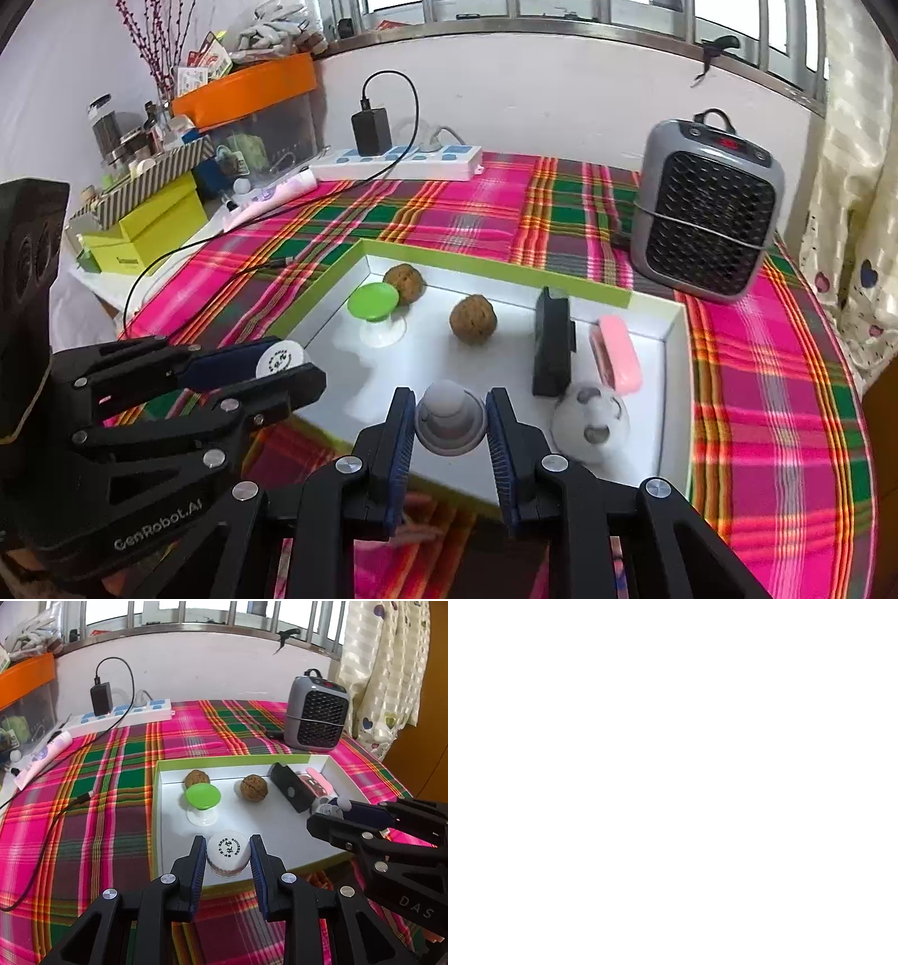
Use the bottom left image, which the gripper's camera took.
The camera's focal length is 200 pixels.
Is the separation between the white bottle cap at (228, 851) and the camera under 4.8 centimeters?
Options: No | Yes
No
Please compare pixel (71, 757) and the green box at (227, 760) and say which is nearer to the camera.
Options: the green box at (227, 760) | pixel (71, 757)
the green box at (227, 760)
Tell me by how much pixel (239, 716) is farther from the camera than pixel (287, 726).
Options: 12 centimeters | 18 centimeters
12 centimeters
